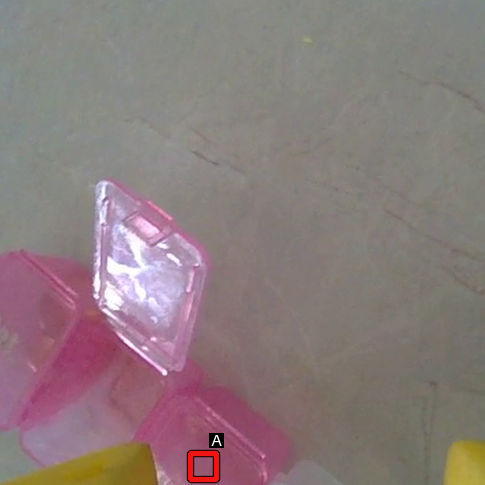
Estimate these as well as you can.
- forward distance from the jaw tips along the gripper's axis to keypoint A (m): 0.018
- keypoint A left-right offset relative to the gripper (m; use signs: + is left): 0.021
